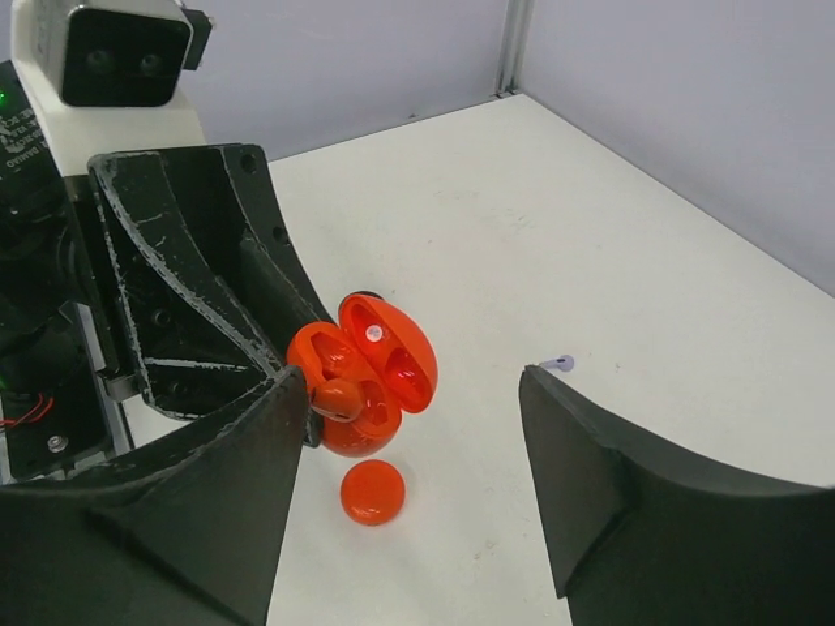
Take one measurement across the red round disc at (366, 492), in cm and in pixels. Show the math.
True size ≈ 4.8 cm
Edge pixels: (341, 492), (405, 492)
Apparent size = 405 - 341 = 64 px
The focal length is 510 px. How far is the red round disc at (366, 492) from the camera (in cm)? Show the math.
Distance = focal length · true size / apparent size = 510 · 4.8 / 64 = 38.2 cm
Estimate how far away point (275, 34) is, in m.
0.664
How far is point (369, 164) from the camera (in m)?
0.691
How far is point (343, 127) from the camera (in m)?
0.816
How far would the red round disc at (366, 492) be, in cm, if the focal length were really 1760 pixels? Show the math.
Distance = focal length · true size / apparent size = 1760 · 4.8 / 64 = 132.0 cm
